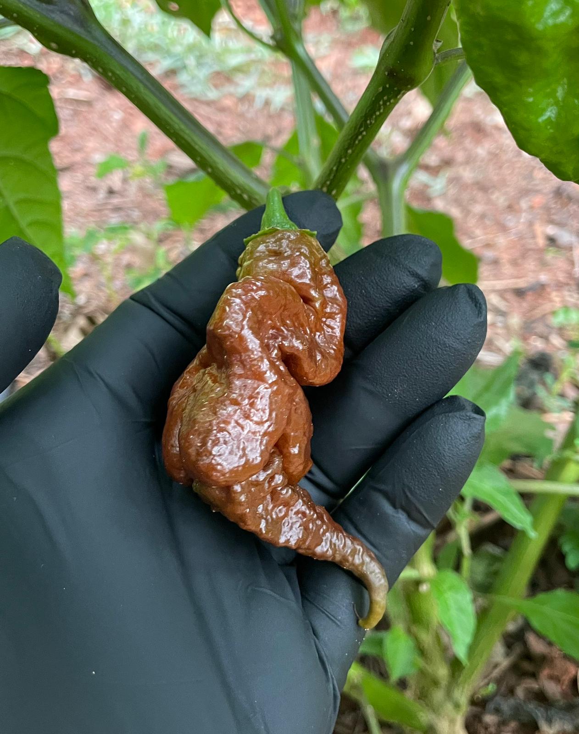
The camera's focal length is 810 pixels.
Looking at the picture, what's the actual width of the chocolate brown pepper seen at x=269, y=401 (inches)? 1.8
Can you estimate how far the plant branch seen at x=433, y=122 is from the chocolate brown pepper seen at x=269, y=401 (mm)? 112
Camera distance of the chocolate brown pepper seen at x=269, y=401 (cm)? 20.7
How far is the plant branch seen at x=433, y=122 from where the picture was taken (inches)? 10.2
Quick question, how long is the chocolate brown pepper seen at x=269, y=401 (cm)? 11.8
